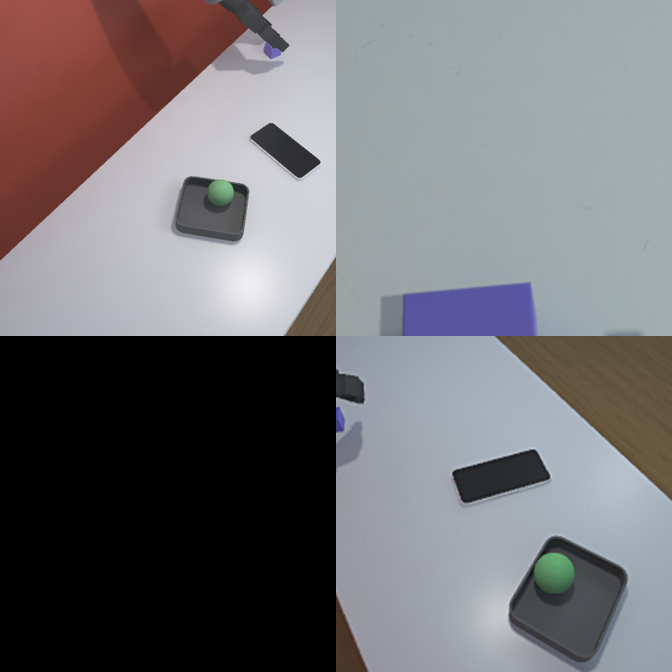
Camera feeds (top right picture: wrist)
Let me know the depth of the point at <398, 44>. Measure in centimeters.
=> 23.4 cm
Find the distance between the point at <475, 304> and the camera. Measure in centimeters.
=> 15.9 cm
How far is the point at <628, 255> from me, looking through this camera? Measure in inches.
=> 7.6 in
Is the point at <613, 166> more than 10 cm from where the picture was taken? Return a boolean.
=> True
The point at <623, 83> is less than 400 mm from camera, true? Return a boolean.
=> True
